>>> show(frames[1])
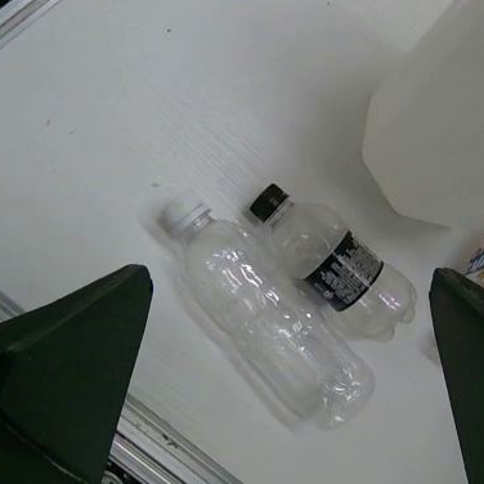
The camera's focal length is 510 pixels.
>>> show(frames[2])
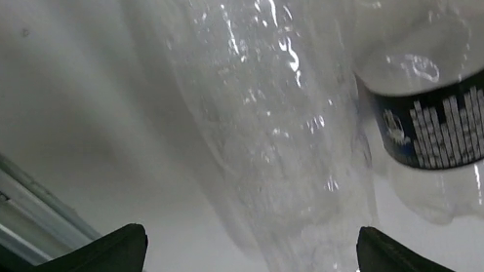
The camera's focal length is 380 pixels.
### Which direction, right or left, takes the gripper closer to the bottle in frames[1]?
right

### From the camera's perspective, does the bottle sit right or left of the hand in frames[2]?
right

